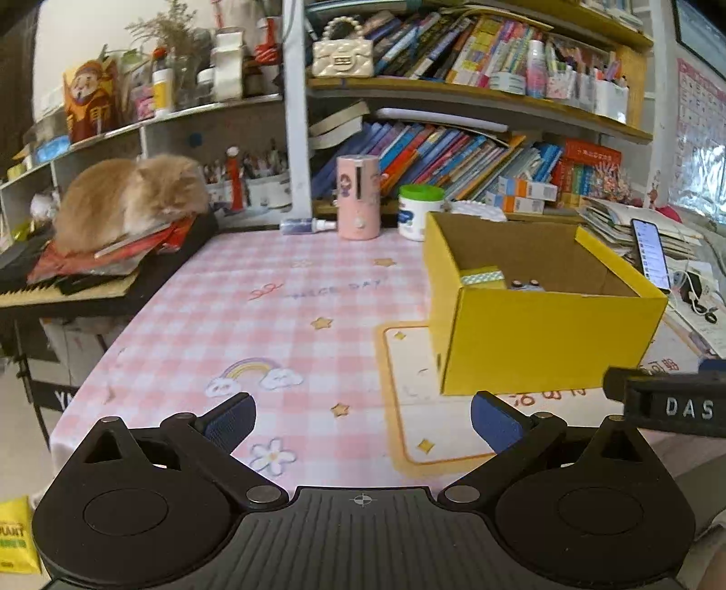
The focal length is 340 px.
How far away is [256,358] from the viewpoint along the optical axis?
0.368 meters

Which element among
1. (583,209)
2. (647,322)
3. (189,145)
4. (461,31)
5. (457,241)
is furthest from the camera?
(189,145)

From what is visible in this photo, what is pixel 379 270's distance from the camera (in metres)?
0.552

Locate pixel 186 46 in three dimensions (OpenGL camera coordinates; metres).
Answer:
(-0.471, 0.704, -0.592)

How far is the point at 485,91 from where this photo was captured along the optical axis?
23.43 inches

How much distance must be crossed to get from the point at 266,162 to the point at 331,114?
0.244 m

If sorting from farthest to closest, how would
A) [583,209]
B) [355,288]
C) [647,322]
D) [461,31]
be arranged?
[583,209], [461,31], [355,288], [647,322]

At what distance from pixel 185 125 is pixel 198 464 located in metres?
1.111

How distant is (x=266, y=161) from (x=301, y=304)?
1.954 ft

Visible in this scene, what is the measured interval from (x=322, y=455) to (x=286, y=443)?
0.035 meters

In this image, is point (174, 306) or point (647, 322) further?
point (174, 306)

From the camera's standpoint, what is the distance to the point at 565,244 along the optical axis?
442mm

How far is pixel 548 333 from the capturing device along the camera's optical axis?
0.274 m

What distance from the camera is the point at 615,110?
0.562m

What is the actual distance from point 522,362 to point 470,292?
9.8 cm

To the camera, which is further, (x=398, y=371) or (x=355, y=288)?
(x=355, y=288)

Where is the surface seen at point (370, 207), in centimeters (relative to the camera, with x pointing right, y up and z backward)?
(1.1, 20.7, -64.3)

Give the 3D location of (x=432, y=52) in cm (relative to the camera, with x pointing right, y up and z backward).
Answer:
(15.4, 59.7, -59.8)

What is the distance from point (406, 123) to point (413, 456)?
71.8 centimetres

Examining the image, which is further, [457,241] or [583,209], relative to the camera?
[583,209]

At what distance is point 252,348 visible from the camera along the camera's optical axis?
38.3cm

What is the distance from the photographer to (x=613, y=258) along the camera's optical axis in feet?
1.135

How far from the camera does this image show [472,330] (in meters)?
0.276
